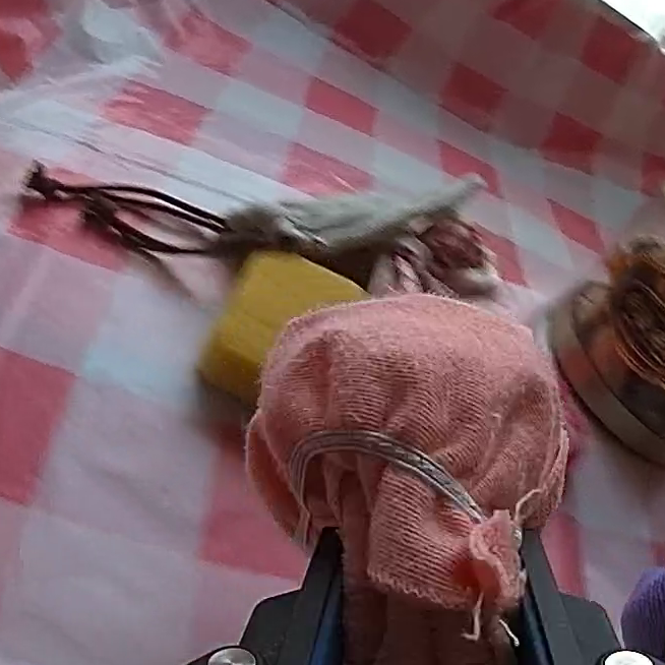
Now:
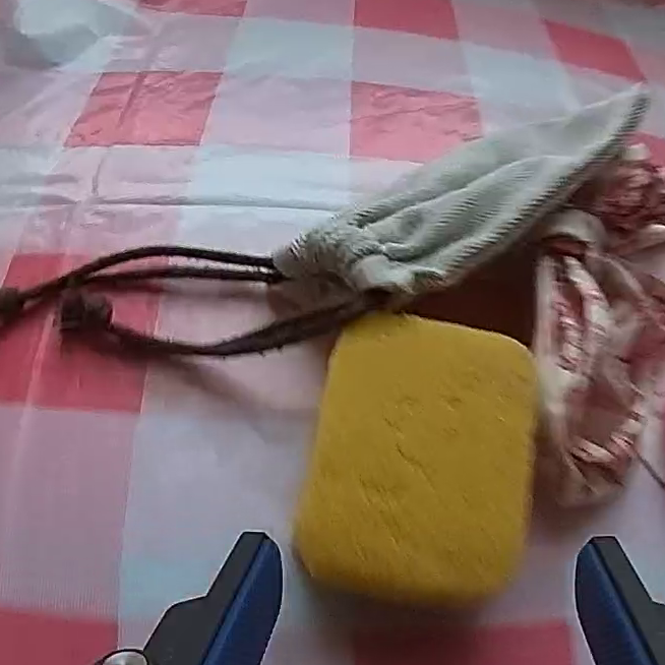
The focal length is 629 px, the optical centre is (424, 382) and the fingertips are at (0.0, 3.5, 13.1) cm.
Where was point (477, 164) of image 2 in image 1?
[360, 202]
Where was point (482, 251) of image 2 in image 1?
[352, 239]
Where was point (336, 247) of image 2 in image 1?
[268, 212]
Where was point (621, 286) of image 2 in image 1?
[434, 292]
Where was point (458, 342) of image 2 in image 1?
[325, 277]
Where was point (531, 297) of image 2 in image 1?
[369, 273]
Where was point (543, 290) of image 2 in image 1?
[378, 270]
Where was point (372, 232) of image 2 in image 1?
[287, 211]
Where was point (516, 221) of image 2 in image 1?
[375, 229]
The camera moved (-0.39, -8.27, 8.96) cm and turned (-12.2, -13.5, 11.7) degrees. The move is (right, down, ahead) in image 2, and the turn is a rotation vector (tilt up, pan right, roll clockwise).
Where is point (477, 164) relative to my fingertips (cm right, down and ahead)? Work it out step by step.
Same point in image 1: (360, 202)
Lens distortion: small
Corrected for the turn = (360, 202) rotated by (12.2, 13.5, -11.7) degrees = (456, 50)
Shift in y = 50 - 164 = -114 px
Pixels from centre = 50 - 382 = -332 px
Depth = (focal length · move down - pixels from centre · move ahead) / shift = (629 · (-8.27) - (-332) · 8.96) / (-114) = (-5201.83 - (-2974.72)) / (-114) = -2227.11 / (-114) = 19.5 cm
Right of the camera ≈ 1.7 cm
Down from the camera ≈ -7.1 cm
Offset = (right, down, depth) - fingertips = (1.7, -7.1, 19.5) - (0.0, 3.5, 13.1) = (1.7, -10.6, 6.4) cm
Would closing now pinch that exact spot? no
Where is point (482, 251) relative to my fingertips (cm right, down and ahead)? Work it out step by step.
Same point in image 1: (352, 239)
Lens distortion: small
Corrected for the turn = (352, 239) rotated by (12.2, 13.5, -11.7) degrees = (457, 94)
Shift in y = 94 - 251 = -157 px
Pixels from centre = 94 - 382 = -288 px
Depth = (focal length · move down - pixels from centre · move ahead) / shift = (629 · (-8.27) - (-288) · 8.96) / (-157) = (-5201.83 - (-2580.48)) / (-157) = -2621.35 / (-157) = 16.7 cm
Right of the camera = (x - centre x) · depth / focal length = (482 - 424) · 16.7 / 629 = 1.5 cm
Down from the camera = (y - centre y) · depth / focal length = (251 - 382) · 16.7 / 629 = -3.5 cm
Offset = (right, down, depth) - fingertips = (1.5, -3.5, 16.7) - (0.0, 3.5, 13.1) = (1.5, -7.0, 3.6) cm
Would closing now pinch that exact spot? no
